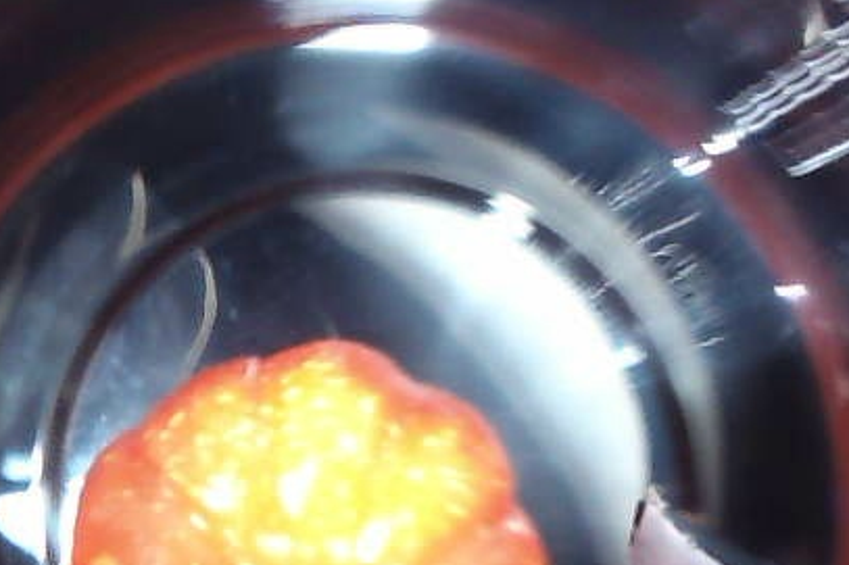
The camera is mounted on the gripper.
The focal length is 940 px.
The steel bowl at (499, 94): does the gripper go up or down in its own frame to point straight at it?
It's up.
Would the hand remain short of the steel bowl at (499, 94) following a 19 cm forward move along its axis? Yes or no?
No
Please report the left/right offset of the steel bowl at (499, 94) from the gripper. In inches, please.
My estimate is 1.5 in to the right.
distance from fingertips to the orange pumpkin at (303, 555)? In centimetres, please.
0.4 cm away.
